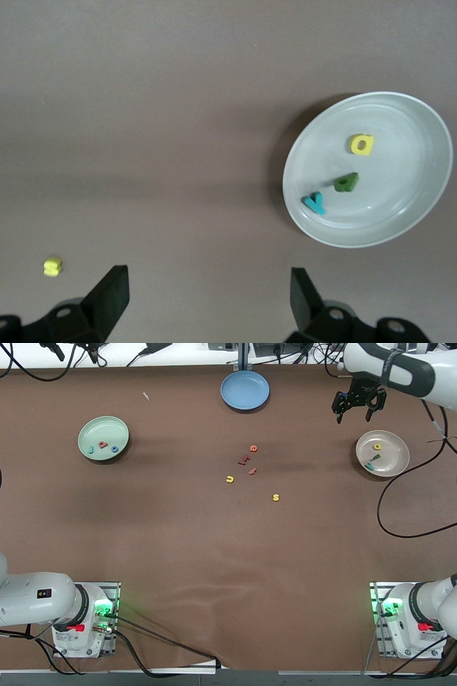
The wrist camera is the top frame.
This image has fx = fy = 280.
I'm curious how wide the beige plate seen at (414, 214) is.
19.6 cm
